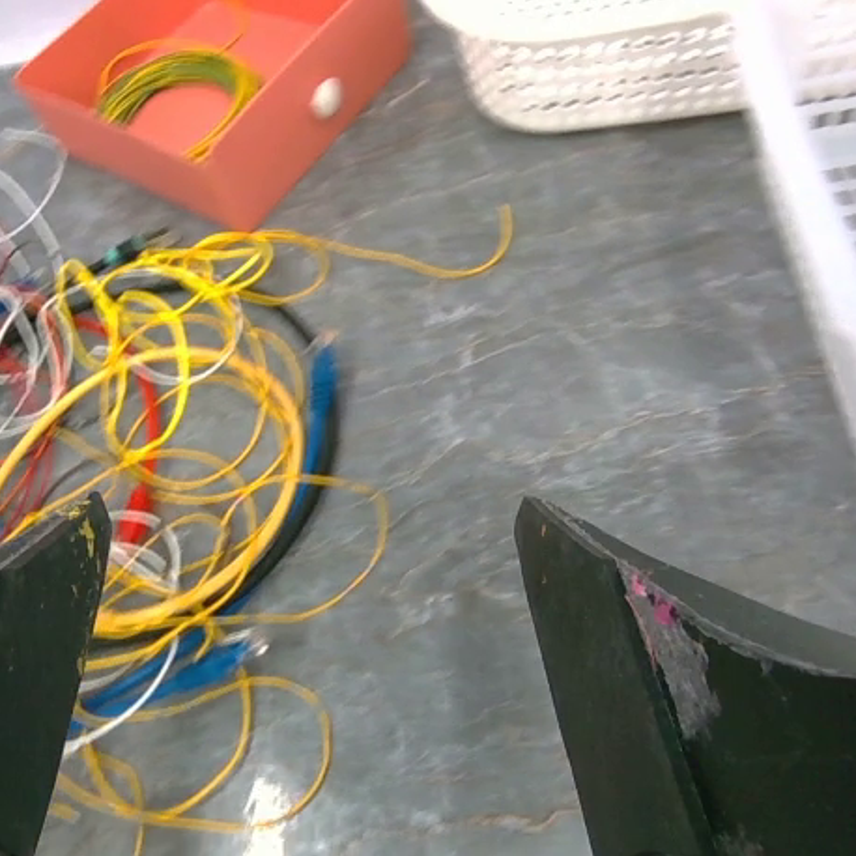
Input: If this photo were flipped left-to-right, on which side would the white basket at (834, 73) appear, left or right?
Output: Left
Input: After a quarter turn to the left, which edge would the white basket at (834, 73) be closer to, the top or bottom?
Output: Top
